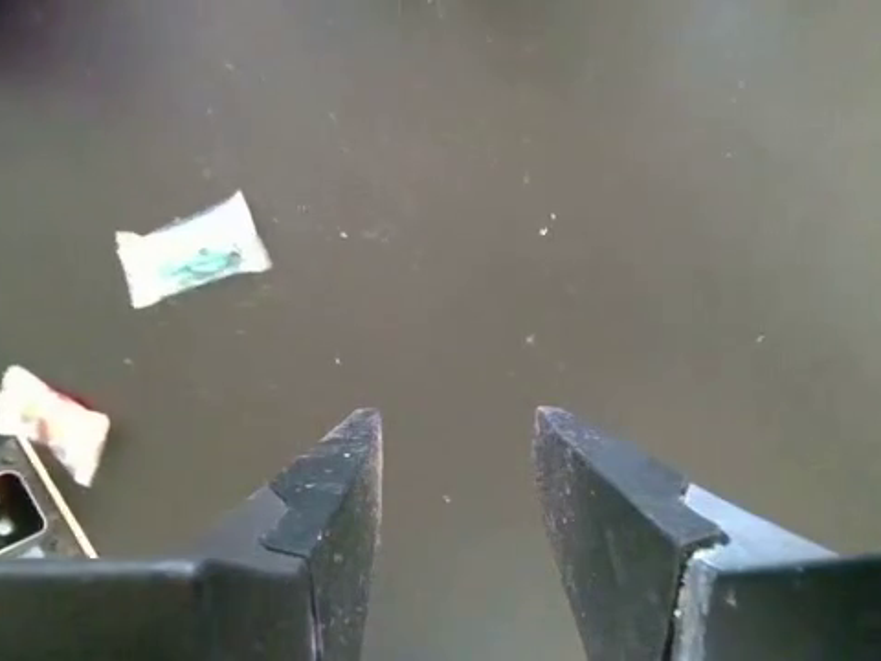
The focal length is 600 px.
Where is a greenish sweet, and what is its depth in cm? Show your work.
Position in the image: (191, 252)
Endpoints: (180, 221), (201, 285)
Apparent size = √((201 - 180)² + (285 - 221)²) = 67 px
Actual size ≈ 3.5 cm
Distance from the camera = focal length × actual size / apparent size = 600 × 3.5 / 67 = 31.3 cm
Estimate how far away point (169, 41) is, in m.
0.30
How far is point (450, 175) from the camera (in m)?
0.26
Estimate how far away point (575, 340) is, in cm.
25.0
